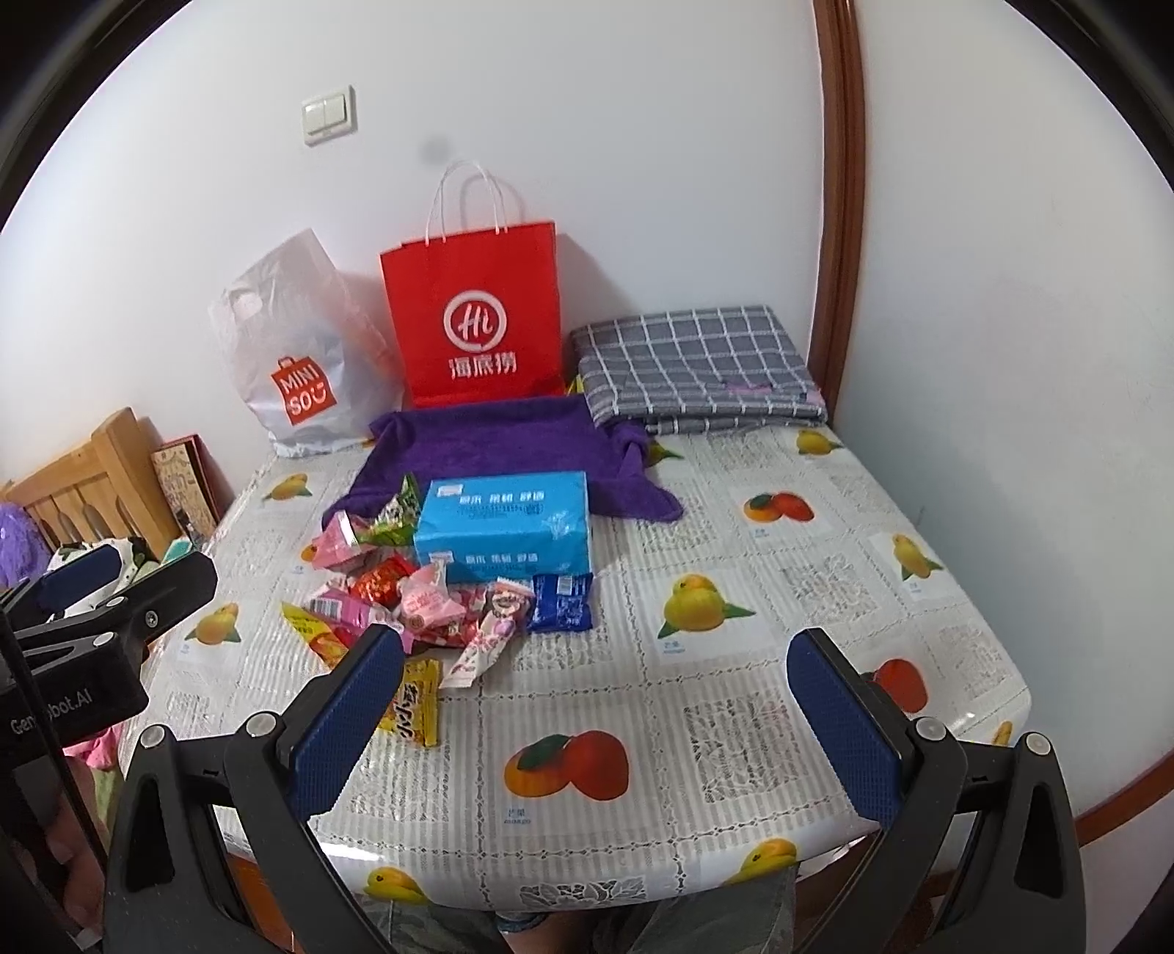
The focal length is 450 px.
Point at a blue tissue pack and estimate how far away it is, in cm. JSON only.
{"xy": [515, 525], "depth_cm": 37.8}
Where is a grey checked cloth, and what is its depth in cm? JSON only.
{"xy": [711, 369], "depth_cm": 63.7}
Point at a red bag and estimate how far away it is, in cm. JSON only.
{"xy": [475, 299], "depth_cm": 53.3}
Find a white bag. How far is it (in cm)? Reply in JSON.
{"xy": [312, 365], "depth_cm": 51.6}
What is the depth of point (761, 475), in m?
0.521
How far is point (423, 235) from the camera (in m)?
0.562
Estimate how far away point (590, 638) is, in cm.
35.1
